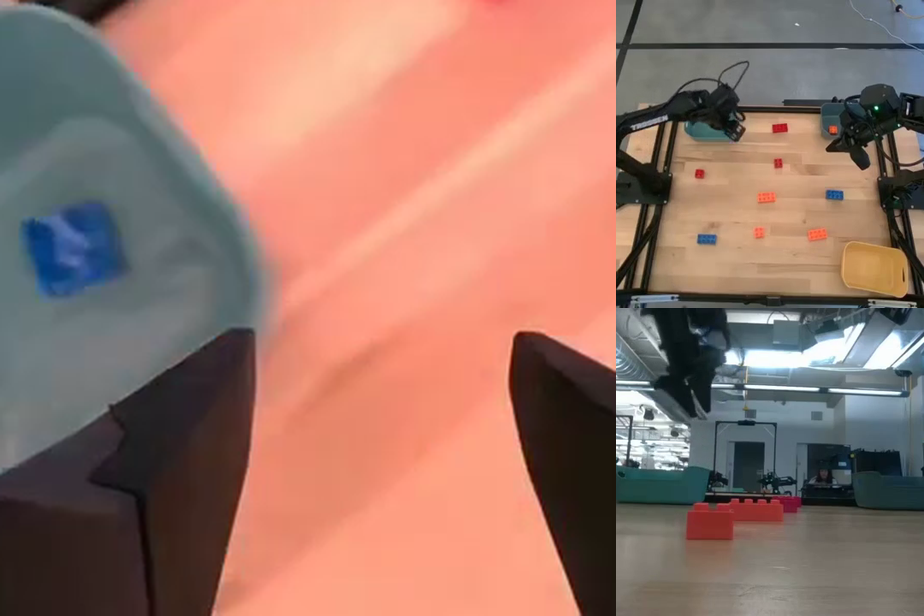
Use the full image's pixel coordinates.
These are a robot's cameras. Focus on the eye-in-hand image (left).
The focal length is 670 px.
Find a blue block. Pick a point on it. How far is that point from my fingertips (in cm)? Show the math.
Where the fingertips would meet: at (383, 368), depth ≈ 11.0 cm
Blue block: at (74, 246), depth ≈ 26.9 cm
Forward = object depth − fingertip depth = 26.9 − 11.0 = 15.9 cm
Right of the fingertips ≈ -11.0 cm
Down from the fingertips ≈ -2.1 cm
Straight-line distance = √(forward² + right² + down²) = √(15.9² + (-11.0)² + (-2.1)²) = 19.4 cm
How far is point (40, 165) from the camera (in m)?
0.292
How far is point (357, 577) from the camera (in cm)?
28.1
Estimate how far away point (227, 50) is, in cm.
30.1
